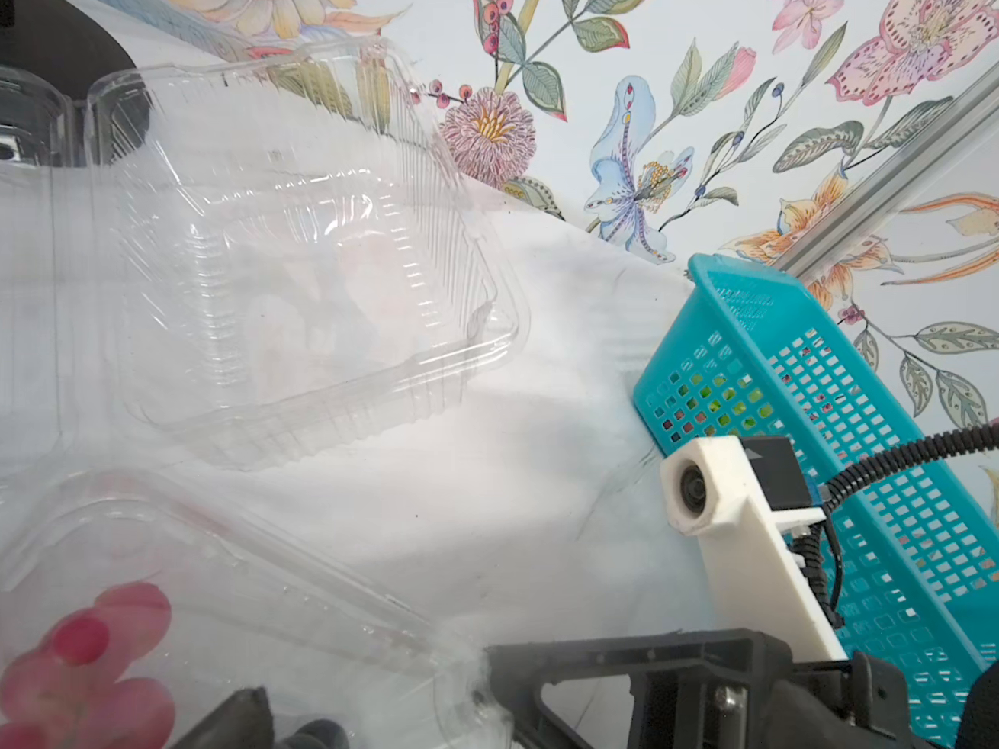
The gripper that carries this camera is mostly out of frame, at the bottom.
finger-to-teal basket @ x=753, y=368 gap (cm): 26.6
